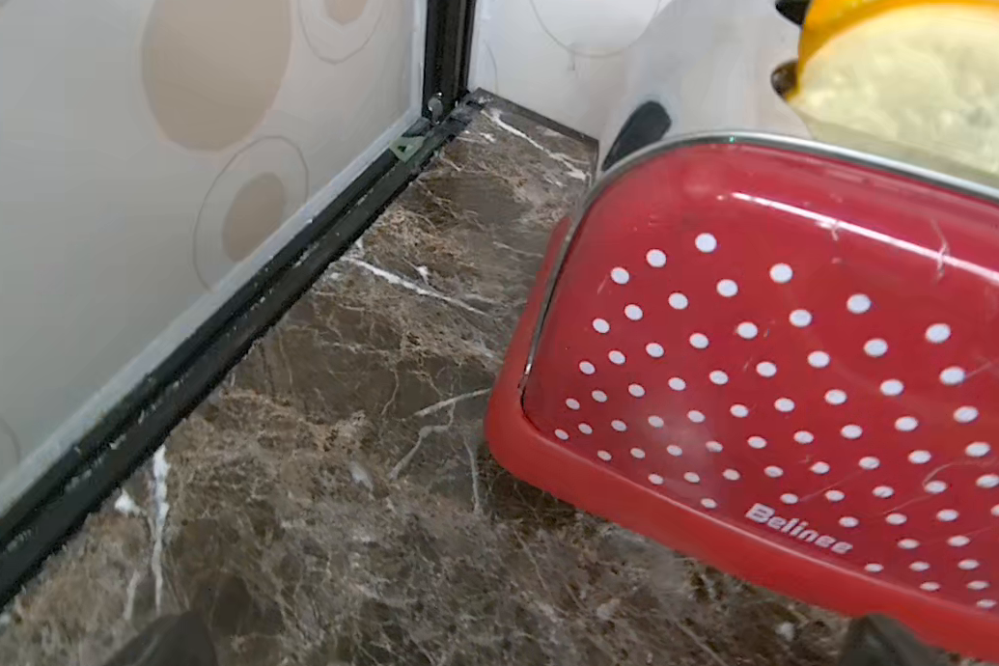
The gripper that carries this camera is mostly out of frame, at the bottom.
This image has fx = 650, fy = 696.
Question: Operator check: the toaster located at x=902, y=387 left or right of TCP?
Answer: I'd say right.

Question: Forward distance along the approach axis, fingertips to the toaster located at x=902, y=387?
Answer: Approx. 10.9 cm.

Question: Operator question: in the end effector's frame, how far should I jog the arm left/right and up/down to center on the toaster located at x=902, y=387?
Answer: Move 12.3 cm right and 3.3 cm down.

